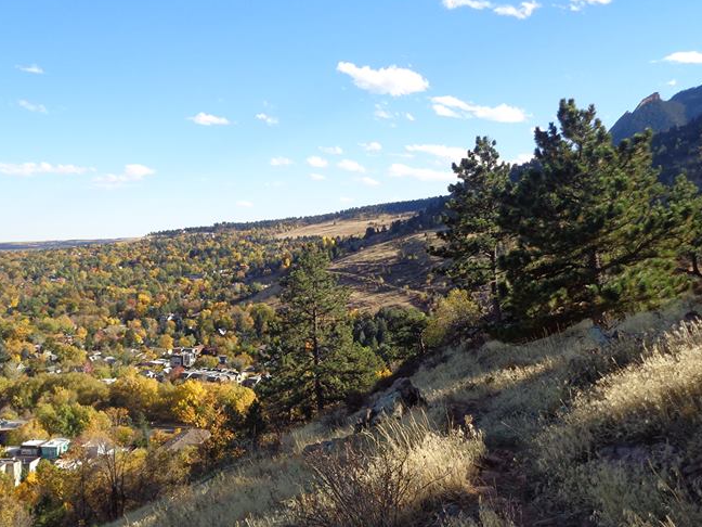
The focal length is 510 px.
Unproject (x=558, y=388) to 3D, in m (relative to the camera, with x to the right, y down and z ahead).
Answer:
(2.92, 1.78, 7.40)

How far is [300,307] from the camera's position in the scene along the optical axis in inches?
1249

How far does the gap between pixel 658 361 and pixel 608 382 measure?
27.7 inches

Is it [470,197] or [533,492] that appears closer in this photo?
[533,492]

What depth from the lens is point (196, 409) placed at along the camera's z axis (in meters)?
77.3

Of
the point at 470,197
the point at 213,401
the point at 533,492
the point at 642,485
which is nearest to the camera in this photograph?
the point at 642,485

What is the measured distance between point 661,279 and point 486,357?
6292 millimetres

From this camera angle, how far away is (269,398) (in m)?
31.7

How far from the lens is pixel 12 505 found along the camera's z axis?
34.6 metres

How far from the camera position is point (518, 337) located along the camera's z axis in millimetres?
18293

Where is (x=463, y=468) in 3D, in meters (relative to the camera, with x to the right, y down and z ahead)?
(1.10, 2.05, 5.15)

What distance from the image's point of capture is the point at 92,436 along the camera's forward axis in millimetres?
61647

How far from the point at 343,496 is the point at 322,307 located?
27.2 metres

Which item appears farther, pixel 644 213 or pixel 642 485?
pixel 644 213

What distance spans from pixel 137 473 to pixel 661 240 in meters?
27.7

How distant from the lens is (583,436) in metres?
5.18

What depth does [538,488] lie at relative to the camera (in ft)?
15.9

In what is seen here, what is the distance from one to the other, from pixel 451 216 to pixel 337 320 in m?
10.9

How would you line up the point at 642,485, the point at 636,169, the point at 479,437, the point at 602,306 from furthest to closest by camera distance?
the point at 636,169 → the point at 602,306 → the point at 479,437 → the point at 642,485

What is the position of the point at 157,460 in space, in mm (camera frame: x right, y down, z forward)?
(-11371, 11540, 29270)

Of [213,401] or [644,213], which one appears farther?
[213,401]

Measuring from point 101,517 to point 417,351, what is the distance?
2098cm

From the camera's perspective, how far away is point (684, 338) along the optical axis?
701cm
